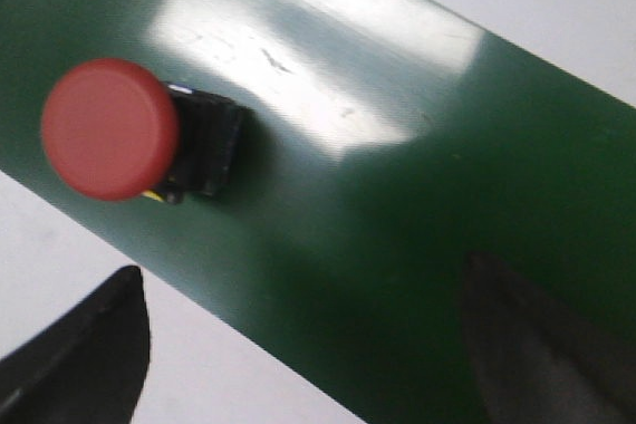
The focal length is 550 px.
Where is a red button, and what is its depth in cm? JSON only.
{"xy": [108, 123], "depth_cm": 14.5}
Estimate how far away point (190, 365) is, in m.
0.292
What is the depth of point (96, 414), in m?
0.087
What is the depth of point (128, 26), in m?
0.225
